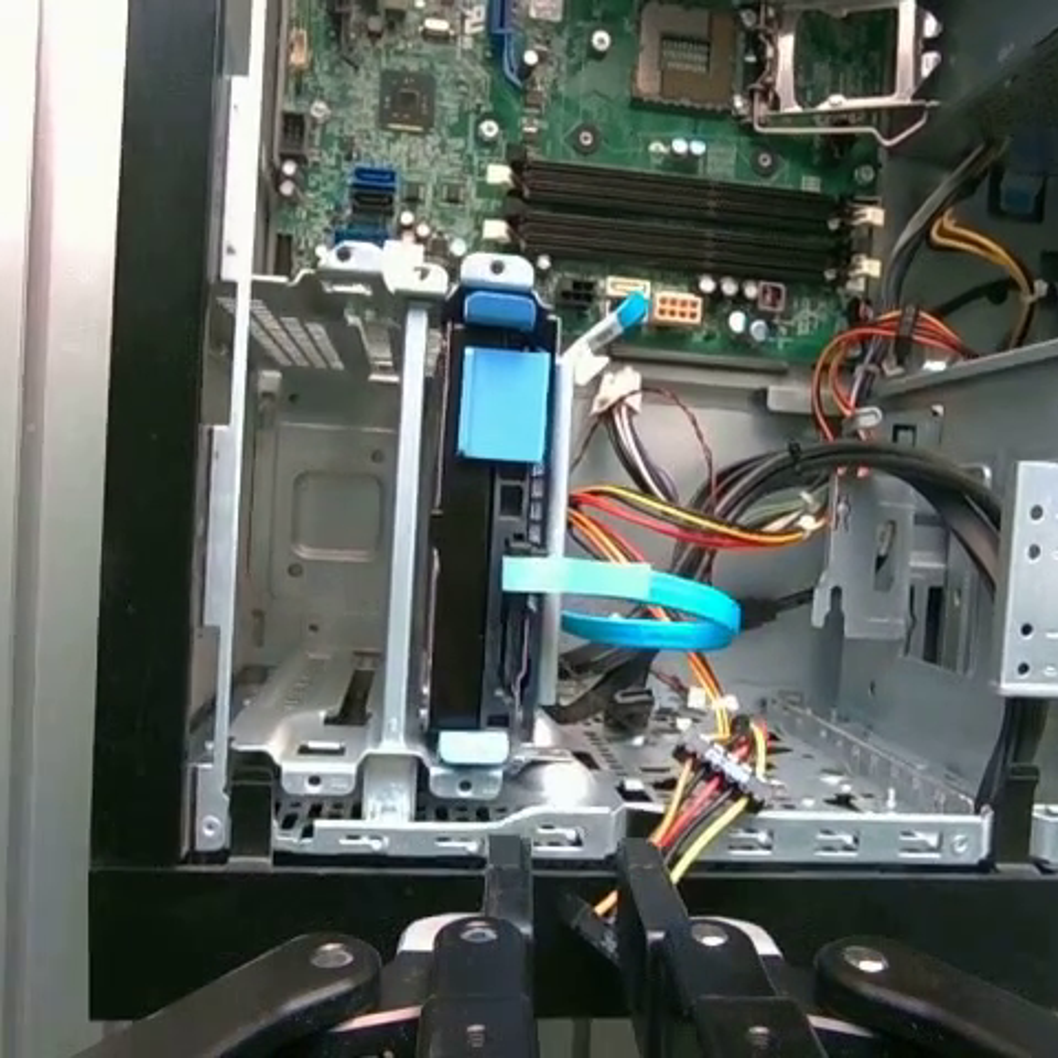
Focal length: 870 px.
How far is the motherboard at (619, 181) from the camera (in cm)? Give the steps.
Real span ≈ 24.3 cm
Edge pixels: (276, 181), (878, 181)
Apparent span = 878 − 276 = 602 px
Distance from the camera = focal length × real span / apparent span = 870 × 24.3 / 602 = 35.1 cm
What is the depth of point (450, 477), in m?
0.212
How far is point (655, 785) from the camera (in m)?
0.265
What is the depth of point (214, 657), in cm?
19.4
